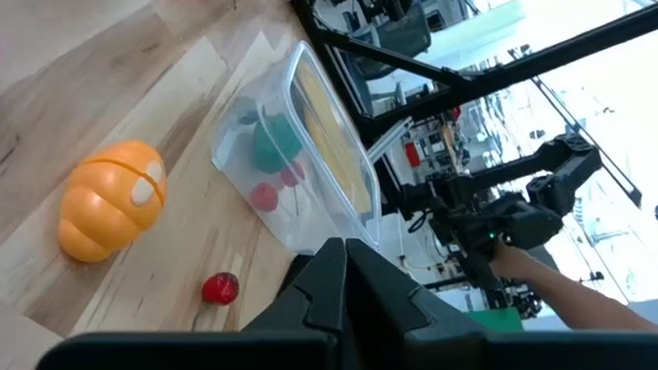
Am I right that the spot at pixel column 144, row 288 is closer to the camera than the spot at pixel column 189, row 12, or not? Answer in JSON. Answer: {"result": true}
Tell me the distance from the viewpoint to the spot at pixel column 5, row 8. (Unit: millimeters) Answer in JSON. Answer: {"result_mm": 176}
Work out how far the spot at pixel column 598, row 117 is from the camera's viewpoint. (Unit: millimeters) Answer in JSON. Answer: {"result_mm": 3516}
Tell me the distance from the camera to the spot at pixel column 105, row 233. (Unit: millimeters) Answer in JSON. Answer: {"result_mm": 165}
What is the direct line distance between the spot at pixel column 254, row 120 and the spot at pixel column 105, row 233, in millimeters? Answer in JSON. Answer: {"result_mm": 129}
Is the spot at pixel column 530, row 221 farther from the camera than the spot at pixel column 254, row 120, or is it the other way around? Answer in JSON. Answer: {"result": "spot at pixel column 530, row 221"}
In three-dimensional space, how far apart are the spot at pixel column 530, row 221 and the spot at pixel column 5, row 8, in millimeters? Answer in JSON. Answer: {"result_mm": 631}
